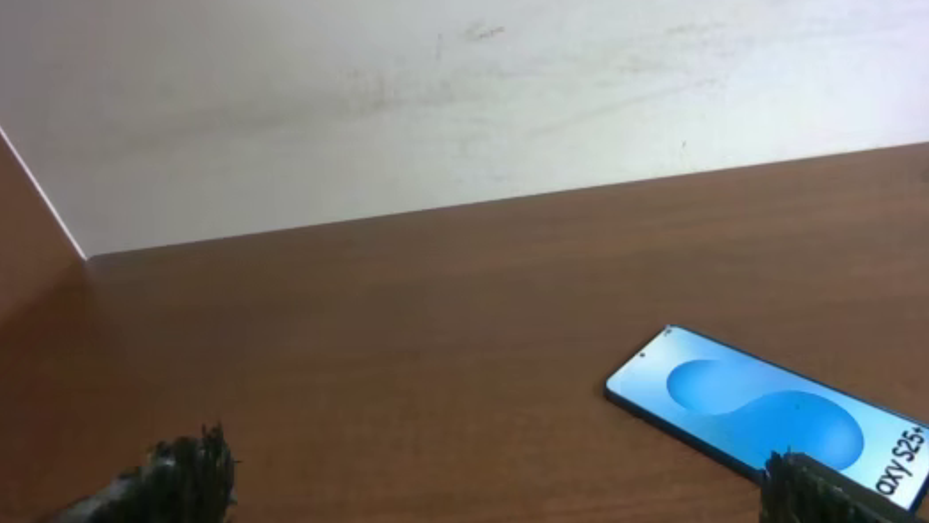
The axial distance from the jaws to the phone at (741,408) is 0.18 m.
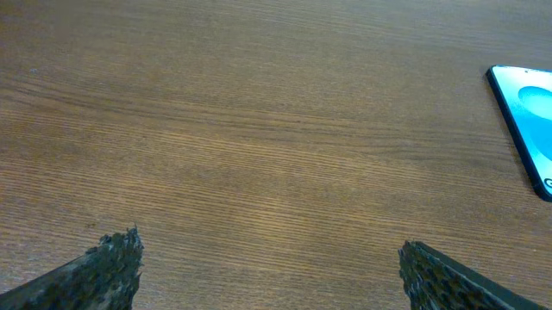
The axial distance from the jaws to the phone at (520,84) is 0.22 m.
